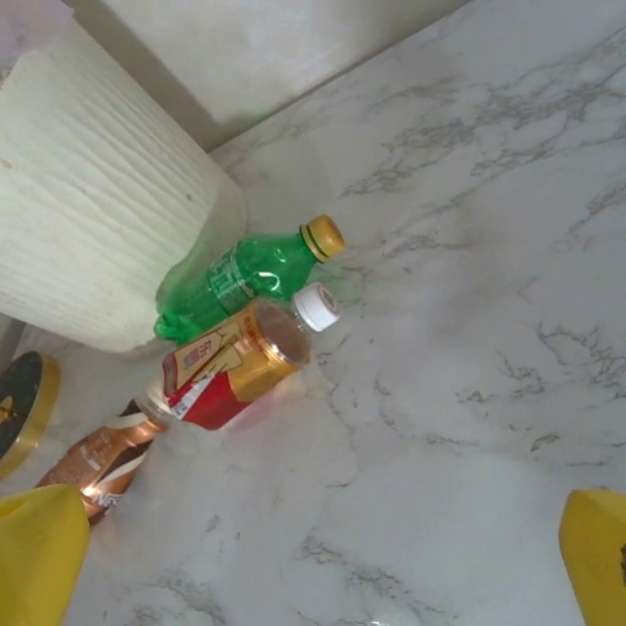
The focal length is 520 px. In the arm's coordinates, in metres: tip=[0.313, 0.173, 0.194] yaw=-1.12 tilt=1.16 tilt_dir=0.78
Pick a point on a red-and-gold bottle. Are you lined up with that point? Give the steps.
Red-and-gold bottle: pixel (236, 361)
Going straight down, the gripper lands at: (580, 609)
Gap right in the image ~ -0.159 m
Gap up in the image ~ 0.146 m
Image right, in the arm's axes = (cos(yaw), sin(yaw)) = (cos(-1.12), sin(-1.12)) = (0.436, -0.900)
Image up, in the arm's axes = (-sin(yaw), cos(yaw)) = (0.900, 0.436)
Move = gap right * image right + gap up * image up = -0.159 * (0.436, -0.900) + 0.146 * (0.900, 0.436) = (0.062, 0.207) m
Target = tip + move = (0.313, 0.173) + (0.062, 0.207) = (0.375, 0.380) m
Length of the move = sqrt(0.062**2 + 0.207**2) = 0.216 m
Lined up (within 0.02 m)? 0.216 >= 0.02, so no
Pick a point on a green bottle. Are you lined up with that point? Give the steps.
Green bottle: pixel (245, 277)
Going straight down, the gripper lands at: (580, 609)
Gap right in the image ~ -0.153 m
Gap up in the image ~ 0.210 m
Image right, in the arm's axes = (cos(yaw), sin(yaw)) = (cos(-1.12), sin(-1.12)) = (0.436, -0.900)
Image up, in the arm's axes = (-sin(yaw), cos(yaw)) = (0.900, 0.436)
Move = gap right * image right + gap up * image up = -0.153 * (0.436, -0.900) + 0.210 * (0.900, 0.436) = (0.122, 0.229) m
Target = tip + move = (0.313, 0.173) + (0.122, 0.229) = (0.435, 0.402) m
Length of the move = sqrt(0.122**2 + 0.229**2) = 0.259 m
Lined up (within 0.02 m)? 0.259 >= 0.02, so no
